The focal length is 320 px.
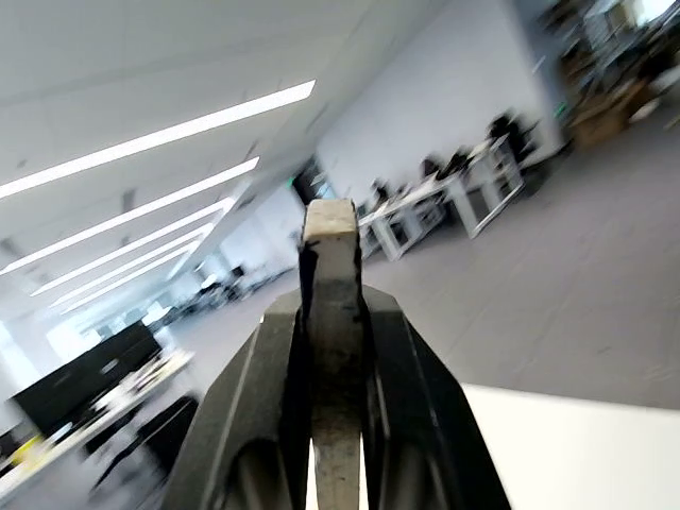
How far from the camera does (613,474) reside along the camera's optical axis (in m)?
0.346

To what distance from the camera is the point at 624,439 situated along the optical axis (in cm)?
37.1

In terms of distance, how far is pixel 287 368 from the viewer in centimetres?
6.4

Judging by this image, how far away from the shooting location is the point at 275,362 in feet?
0.214

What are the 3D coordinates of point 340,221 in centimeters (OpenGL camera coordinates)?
(0.1, 1.3, -7.6)

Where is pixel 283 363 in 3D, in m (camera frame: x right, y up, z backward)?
(-0.011, -0.018, -0.065)

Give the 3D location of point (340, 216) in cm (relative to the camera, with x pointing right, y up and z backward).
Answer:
(0.1, 1.4, -7.9)

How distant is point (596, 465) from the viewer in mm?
363

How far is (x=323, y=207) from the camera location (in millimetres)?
84

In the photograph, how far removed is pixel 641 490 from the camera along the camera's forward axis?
1.046 ft

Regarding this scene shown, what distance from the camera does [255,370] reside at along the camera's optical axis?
64 mm

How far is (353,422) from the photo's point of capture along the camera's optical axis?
80 mm
